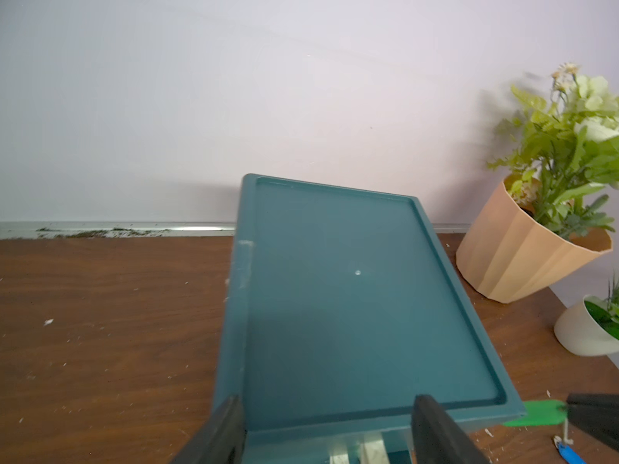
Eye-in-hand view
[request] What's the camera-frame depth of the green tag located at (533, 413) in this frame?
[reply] 0.162 m
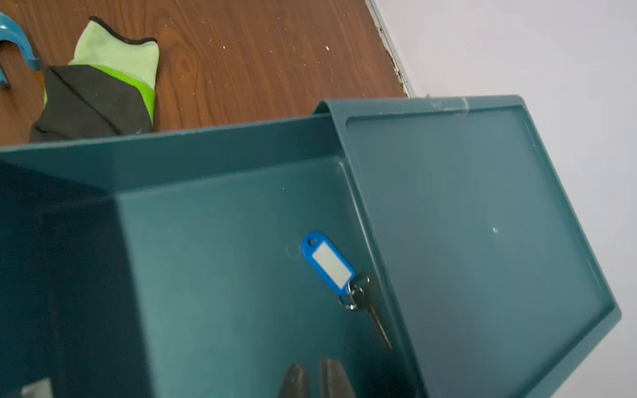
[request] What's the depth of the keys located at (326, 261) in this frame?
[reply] 0.202 m
